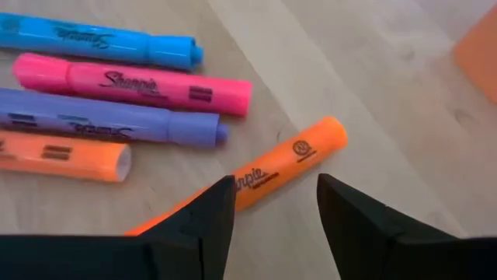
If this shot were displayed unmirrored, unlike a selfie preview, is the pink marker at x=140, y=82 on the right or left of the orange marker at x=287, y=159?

left

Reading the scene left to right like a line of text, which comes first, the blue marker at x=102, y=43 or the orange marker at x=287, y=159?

the blue marker

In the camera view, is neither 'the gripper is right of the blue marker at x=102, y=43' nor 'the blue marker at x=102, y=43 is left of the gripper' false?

yes

